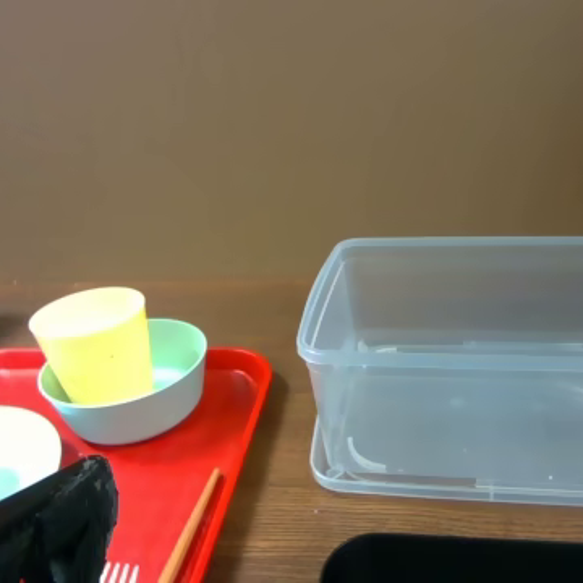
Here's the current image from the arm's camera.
Looking at the image, does the yellow cup sit to the right of the end effector?

No.

To have my jaws aim straight at the black tray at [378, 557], which way in my camera view: up or down?

down

Is the bowl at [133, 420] found on the right side of the jaws from the camera's view?

No.

Sideways, where's the black tray compared to the fingertips (m)? Just the number. Use signs: + is right.

+0.004

